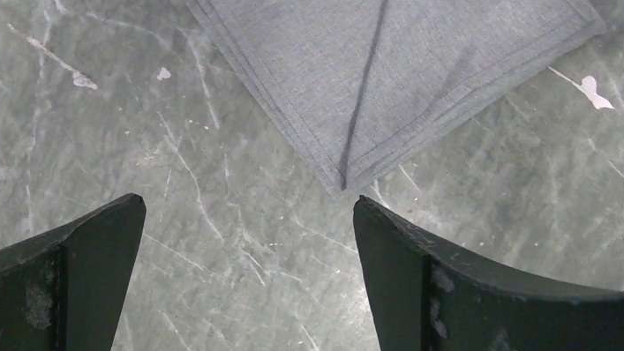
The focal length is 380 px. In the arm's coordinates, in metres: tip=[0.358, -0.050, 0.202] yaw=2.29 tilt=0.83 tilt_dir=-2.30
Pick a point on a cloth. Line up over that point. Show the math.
Cloth: at (376, 36)
Where the gripper would land: (283, 164)
Offset right in the picture ≈ 0.076 m
Offset up in the picture ≈ 0.110 m
Picture right, in the arm's axes = (cos(yaw), sin(yaw)) = (cos(2.29), sin(2.29)) = (-0.659, 0.752)
Picture up, in the arm's axes = (-sin(yaw), cos(yaw)) = (-0.752, -0.659)
Move = offset right × picture right + offset up × picture up = 0.076 × (-0.659, 0.752) + 0.110 × (-0.752, -0.659) = (-0.133, -0.015) m
Goal = tip + move = (0.358, -0.050) + (-0.133, -0.015) = (0.225, -0.065) m
Length of the move = √((-0.133)² + (-0.015)²) = 0.134 m
Already lined up (within 0.02 m)? 0.134 ≥ 0.02, so no
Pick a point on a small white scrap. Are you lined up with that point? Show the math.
Small white scrap: at (589, 86)
Where the gripper would land: (283, 164)
Offset right in the picture ≈ 0.248 m
Offset up in the picture ≈ 0.070 m
Picture right, in the arm's axes = (cos(yaw), sin(yaw)) = (cos(2.29), sin(2.29)) = (-0.659, 0.752)
Picture up, in the arm's axes = (-sin(yaw), cos(yaw)) = (-0.752, -0.659)
Move = offset right × picture right + offset up × picture up = 0.248 × (-0.659, 0.752) + 0.070 × (-0.752, -0.659) = (-0.216, 0.140) m
Goal = tip + move = (0.358, -0.050) + (-0.216, 0.140) = (0.142, 0.090) m
Length of the move = √((-0.216)² + 0.140²) = 0.257 m
Lined up (within 0.02 m)? 0.257 ≥ 0.02, so no
